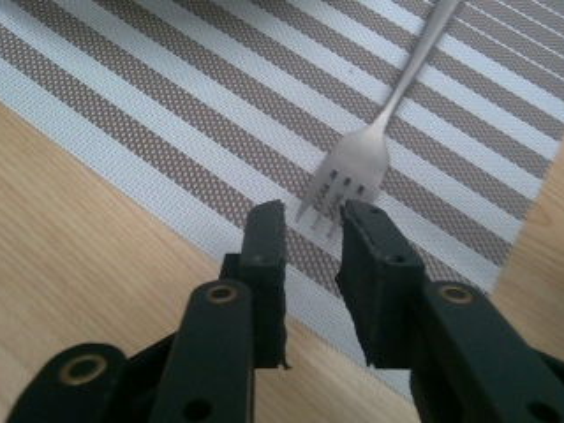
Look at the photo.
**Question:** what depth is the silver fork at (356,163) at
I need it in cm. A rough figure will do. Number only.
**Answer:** 15

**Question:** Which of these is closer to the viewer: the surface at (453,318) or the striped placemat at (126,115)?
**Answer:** surface at (453,318)

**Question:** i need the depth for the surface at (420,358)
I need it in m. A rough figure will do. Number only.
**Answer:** 0.07

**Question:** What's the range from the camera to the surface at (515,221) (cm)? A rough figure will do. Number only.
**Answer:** 15

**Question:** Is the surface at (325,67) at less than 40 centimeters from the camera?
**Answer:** Yes

